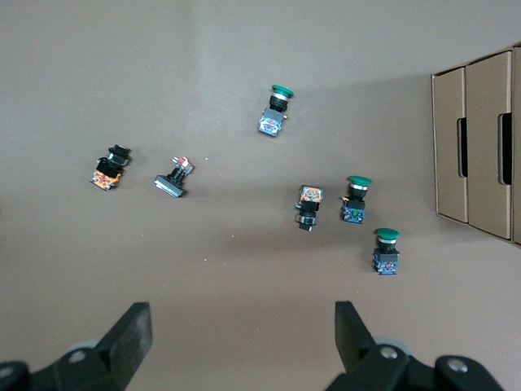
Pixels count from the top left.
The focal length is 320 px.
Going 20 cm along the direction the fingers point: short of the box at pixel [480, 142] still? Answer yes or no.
yes

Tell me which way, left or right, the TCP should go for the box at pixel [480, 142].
right

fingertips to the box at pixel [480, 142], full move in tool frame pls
right 31.4 cm / up 10.2 cm / forward 27.7 cm

